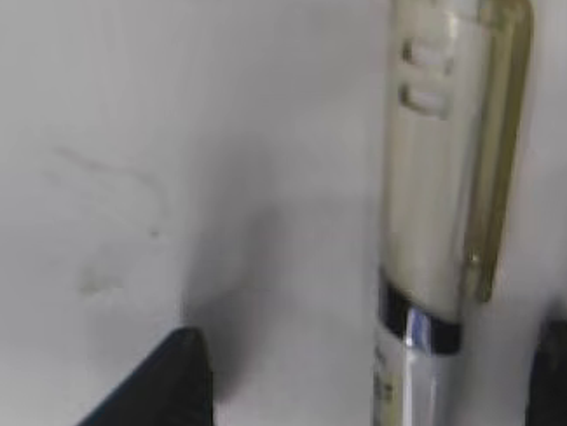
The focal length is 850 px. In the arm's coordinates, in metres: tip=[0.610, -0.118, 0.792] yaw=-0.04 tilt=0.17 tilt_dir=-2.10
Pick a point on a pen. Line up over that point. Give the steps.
Pen: pixel (426, 311)
Going straight down, the gripper lands at: (365, 351)
Offset right in the picture ≈ 0.008 m
Offset up in the picture ≈ 0.016 m
Picture right, in the arm's axes = (cos(yaw), sin(yaw)) = (cos(-0.04), sin(-0.04)) = (0.999, -0.040)
Picture up, in the arm's axes = (-sin(yaw), cos(yaw)) = (0.040, 0.999)
Move = offset right × picture right + offset up × picture up = 0.008 × (0.999, -0.040) + 0.016 × (0.040, 0.999) = (0.009, 0.016) m
Goal = tip + move = (0.610, -0.118) + (0.009, 0.016) = (0.619, -0.102) m
Distance to move = √(0.009² + 0.016²) = 0.018 m
Lined up to begin with (within 0.02 m)? 0.018 < 0.02, so yes
